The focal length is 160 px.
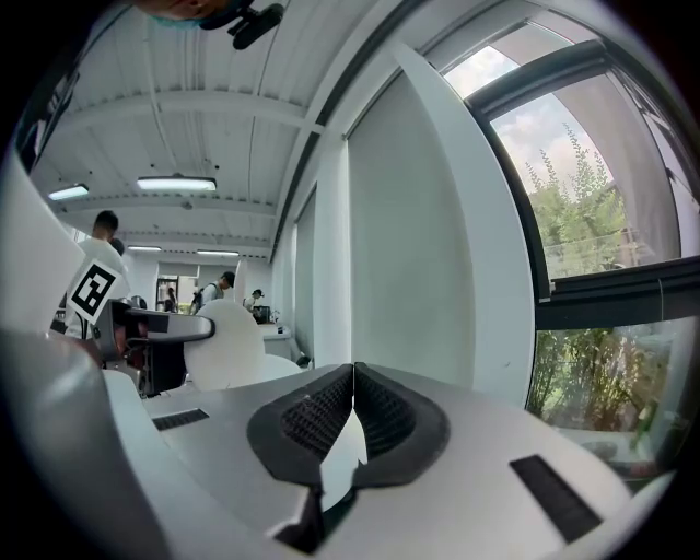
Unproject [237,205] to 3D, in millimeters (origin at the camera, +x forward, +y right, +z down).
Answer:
(2387, -1952, -1333)

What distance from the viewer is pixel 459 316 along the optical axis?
43.1 cm

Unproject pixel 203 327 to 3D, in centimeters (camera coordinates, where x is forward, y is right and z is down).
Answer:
(15.7, -17.7, 5.5)

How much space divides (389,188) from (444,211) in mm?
346

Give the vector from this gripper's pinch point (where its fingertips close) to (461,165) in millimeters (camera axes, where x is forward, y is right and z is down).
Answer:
(155, 234, -293)

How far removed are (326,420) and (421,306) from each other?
55.6 cm

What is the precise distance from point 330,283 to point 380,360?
0.520 meters

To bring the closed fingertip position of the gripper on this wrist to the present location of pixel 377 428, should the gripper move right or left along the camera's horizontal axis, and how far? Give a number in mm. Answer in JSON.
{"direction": "right", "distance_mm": 22}

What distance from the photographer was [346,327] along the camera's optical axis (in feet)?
3.304

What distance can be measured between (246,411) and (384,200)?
864 millimetres

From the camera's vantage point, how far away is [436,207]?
50.2cm

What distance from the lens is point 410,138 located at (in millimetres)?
580

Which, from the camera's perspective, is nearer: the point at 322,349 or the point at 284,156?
the point at 322,349

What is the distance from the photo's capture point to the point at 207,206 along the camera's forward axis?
2.174 m

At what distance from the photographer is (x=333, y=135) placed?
1.144m

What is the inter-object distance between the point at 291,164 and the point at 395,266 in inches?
71.61

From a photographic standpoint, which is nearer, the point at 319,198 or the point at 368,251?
the point at 368,251

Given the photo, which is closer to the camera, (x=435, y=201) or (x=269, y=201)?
(x=435, y=201)

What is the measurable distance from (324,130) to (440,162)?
1.390 m

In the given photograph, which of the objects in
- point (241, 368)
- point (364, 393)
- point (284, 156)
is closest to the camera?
point (364, 393)

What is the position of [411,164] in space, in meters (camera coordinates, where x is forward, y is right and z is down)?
(0.592, 0.259, -0.498)

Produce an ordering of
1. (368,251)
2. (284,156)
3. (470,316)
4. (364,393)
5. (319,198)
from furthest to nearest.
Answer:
(284,156), (319,198), (368,251), (470,316), (364,393)

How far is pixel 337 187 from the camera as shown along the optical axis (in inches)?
43.53

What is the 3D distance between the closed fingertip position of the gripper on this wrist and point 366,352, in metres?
0.809

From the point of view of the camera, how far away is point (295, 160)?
1.566 m

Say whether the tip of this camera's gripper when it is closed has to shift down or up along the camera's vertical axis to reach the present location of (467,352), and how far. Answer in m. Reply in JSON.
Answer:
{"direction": "down", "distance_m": 0.151}

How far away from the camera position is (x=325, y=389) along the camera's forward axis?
0.072m
